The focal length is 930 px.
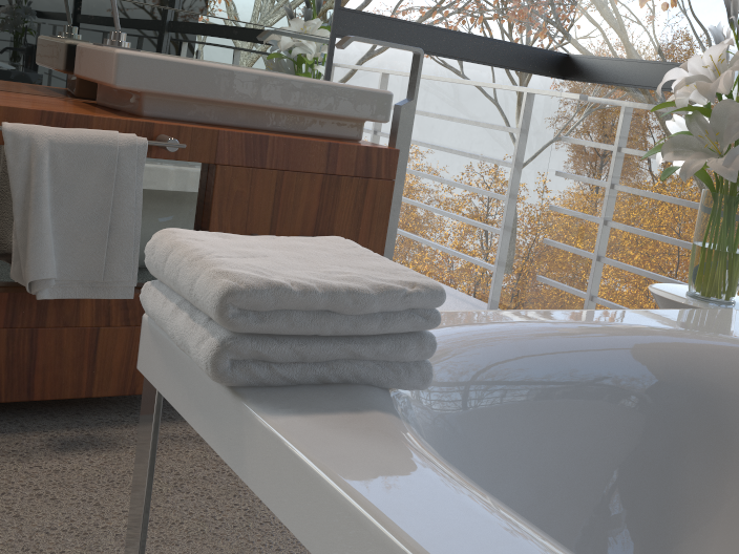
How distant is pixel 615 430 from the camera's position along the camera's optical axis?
5.23ft

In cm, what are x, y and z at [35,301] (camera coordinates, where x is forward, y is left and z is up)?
(209, 73, -5)

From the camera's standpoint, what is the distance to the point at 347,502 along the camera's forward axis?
0.85 metres

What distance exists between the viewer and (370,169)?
8.01 ft

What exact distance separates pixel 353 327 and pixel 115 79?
125 centimetres

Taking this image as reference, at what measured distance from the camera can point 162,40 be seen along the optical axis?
2547 millimetres

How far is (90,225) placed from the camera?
79.4 inches

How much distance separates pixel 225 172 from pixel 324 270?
113cm

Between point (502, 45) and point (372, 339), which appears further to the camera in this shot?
point (502, 45)

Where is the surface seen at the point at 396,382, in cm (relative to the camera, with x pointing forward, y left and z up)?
(117, -3, -13)

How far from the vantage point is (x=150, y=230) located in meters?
2.23

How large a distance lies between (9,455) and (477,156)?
22.7ft

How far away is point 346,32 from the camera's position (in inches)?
112

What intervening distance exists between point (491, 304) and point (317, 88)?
6.17m

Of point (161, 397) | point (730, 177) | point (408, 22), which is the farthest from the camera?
point (408, 22)

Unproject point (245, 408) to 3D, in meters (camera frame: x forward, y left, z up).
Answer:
(1.04, 0.14, -0.14)

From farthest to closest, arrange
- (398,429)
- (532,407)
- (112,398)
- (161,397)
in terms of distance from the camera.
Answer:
(112,398) → (532,407) → (161,397) → (398,429)

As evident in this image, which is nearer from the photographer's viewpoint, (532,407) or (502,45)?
(532,407)

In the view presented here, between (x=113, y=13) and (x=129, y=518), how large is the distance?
134 cm

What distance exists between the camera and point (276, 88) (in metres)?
2.31

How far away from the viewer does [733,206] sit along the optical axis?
2.14 m

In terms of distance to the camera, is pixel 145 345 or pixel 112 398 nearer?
pixel 145 345

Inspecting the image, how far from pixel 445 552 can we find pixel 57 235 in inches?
57.1
